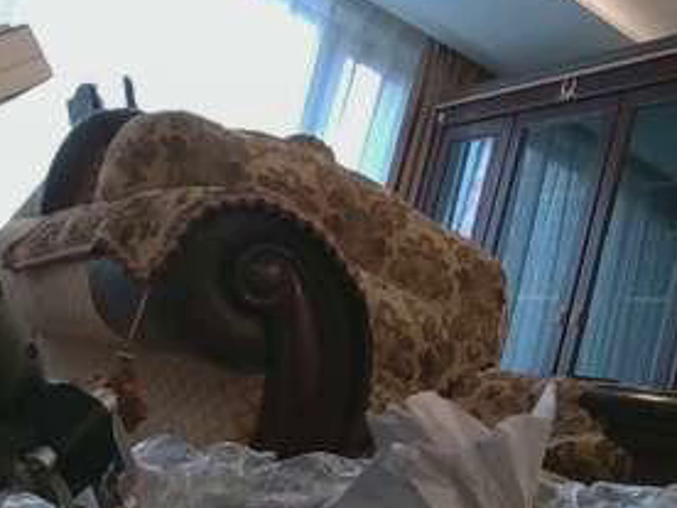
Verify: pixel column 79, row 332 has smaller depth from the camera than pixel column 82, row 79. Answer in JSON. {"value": true}
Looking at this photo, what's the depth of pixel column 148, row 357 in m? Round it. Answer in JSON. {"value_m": 1.1}
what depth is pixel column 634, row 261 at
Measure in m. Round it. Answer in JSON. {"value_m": 3.3}
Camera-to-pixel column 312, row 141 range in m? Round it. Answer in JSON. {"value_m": 2.1}
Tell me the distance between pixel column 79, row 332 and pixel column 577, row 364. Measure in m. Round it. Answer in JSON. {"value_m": 2.2}
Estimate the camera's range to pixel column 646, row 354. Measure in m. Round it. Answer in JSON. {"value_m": 3.1}
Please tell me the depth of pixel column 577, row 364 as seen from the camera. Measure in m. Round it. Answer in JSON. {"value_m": 3.3}
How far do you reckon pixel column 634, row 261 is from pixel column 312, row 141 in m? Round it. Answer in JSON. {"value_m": 1.6}
